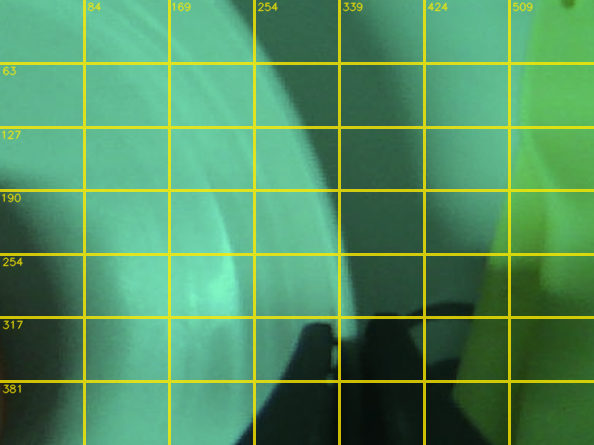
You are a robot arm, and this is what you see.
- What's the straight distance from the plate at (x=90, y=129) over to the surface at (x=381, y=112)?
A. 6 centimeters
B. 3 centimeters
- A
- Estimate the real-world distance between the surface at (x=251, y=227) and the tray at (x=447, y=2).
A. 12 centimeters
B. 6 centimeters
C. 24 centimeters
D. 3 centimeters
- B
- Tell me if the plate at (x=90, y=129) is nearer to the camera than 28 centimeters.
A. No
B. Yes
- B
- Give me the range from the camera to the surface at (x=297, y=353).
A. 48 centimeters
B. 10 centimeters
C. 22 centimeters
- B
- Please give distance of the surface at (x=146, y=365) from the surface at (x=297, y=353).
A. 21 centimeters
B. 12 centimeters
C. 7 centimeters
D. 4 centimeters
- C
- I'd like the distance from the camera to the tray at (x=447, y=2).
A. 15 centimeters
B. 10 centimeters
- A
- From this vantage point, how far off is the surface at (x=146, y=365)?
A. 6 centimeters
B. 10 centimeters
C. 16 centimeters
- C
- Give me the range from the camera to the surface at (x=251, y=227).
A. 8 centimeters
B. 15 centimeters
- B
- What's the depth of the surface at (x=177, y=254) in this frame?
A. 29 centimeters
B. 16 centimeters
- B
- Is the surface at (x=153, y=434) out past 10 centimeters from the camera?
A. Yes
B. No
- A
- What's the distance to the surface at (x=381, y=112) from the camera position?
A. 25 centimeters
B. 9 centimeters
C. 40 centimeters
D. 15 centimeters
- D
